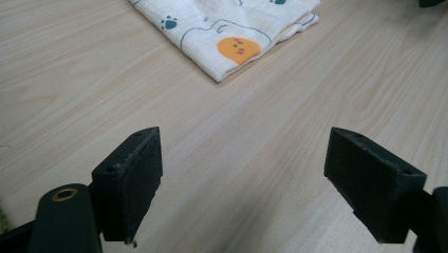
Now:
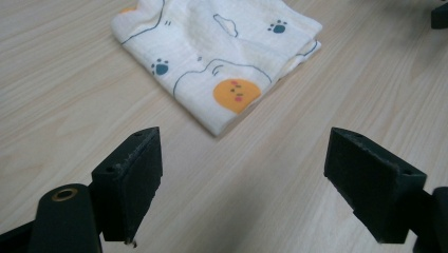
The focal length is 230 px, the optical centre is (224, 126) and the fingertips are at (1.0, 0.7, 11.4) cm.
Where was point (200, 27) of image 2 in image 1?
out of view
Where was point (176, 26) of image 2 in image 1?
out of view
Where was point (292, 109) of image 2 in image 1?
[289, 67]
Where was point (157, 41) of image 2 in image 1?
[168, 2]
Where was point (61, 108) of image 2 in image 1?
[75, 52]
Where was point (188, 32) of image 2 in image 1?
out of view
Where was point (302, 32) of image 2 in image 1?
[301, 3]
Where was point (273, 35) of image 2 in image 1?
[274, 5]
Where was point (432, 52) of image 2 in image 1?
[423, 30]
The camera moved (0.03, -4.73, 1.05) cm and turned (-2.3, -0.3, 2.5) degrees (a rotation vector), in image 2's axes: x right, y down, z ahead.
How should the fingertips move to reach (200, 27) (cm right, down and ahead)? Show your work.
In image 1: out of view, so can't triangulate
Estimated depth ≈ 20.0 cm
Right of the camera = (x - centre x) · depth / focal length = (200 - 224) · 20.0 / 230 = -2.1 cm
Down from the camera = (y - centre y) · depth / focal length = (27 - 126) · 20.0 / 230 = -8.6 cm
From the fingertips = (right, down, depth) - fingertips = (-2.1, -8.6, 20.0) - (1.0, 0.7, 11.4) = (-3.1, -9.3, 8.6) cm
Between the fingers? no
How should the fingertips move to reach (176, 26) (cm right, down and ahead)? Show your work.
In image 1: out of view, so can't triangulate
Estimated depth ≈ 20.4 cm
Right of the camera = (x - centre x) · depth / focal length = (176 - 224) · 20.4 / 230 = -4.3 cm
Down from the camera = (y - centre y) · depth / focal length = (26 - 126) · 20.4 / 230 = -8.9 cm
From the fingertips = (right, down, depth) - fingertips = (-4.3, -8.9, 20.4) - (1.0, 0.7, 11.4) = (-5.3, -9.6, 9.0) cm
Between the fingers? no
